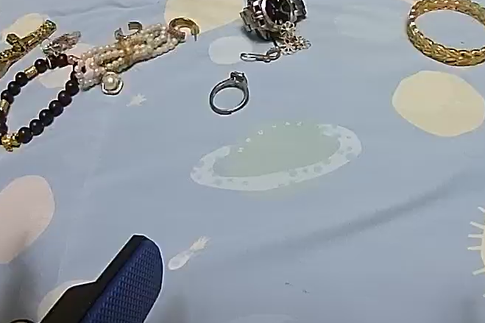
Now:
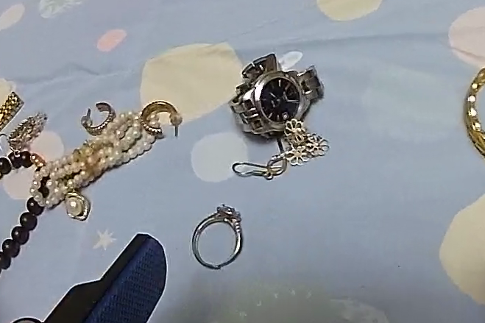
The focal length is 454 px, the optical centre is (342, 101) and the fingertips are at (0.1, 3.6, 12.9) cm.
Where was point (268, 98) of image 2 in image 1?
[270, 7]
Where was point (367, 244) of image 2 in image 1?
[340, 96]
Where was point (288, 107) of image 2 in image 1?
[283, 16]
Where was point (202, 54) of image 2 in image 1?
out of view
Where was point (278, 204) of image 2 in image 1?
[274, 78]
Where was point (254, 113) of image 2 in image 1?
[260, 15]
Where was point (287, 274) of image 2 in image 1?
[283, 113]
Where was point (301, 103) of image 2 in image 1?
[291, 16]
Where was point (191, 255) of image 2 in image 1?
[209, 107]
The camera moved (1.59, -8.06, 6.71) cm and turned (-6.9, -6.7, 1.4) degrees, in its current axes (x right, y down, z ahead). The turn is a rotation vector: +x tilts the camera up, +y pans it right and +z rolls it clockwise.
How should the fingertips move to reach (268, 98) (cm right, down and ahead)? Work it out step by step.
In image 1: (270, 7)
Lens distortion: small
With the camera's turn undone = (270, 7) rotated by (6.9, 6.7, -1.4) degrees = (319, -49)
Parallax in y = -49 - 98 = -147 px
Pixels from centre = -49 - 101 = -150 px
Depth = (focal length · move down - pixels from centre · move ahead) / parallax = (454 · (-8.06) - (-150) · 6.71) / (-147) = (-3659.24 - (-1006.5)) / (-147) = -2652.74 / (-147) = 18.0 cm
Right of the camera = (x - centre x) · depth / focal length = (268 - 342) · 18.0 / 454 = -2.9 cm
Down from the camera = (y - centre y) · depth / focal length = (98 - 101) · 18.0 / 454 = -0.1 cm
From the fingertips = (right, down, depth) - fingertips = (-2.9, -0.1, 18.0) - (0.1, 3.6, 12.9) = (-3.0, -3.7, 5.1) cm
Between the fingers? no
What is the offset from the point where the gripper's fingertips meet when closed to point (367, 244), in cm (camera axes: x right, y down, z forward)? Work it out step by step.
In image 1: (340, 96)
Lens distortion: small
With the camera's turn undone = (340, 96) rotated by (6.9, 6.7, -1.4) degrees = (393, 40)
Parallax in y = 40 - 244 = -204 px
Pixels from centre = 40 - 101 = -61 px
Depth = (focal length · move down - pixels from centre · move ahead) / parallax = (454 · (-8.06) - (-61) · 6.71) / (-204) = (-3659.24 - (-409.31)) / (-204) = -3249.93 / (-204) = 15.9 cm
Right of the camera ≈ 0.9 cm
Down from the camera ≈ 5.2 cm
From the fingertips = (right, down, depth) - fingertips = (0.9, 5.2, 15.9) - (0.1, 3.6, 12.9) = (0.8, 1.6, 3.0) cm
Between the fingers? no
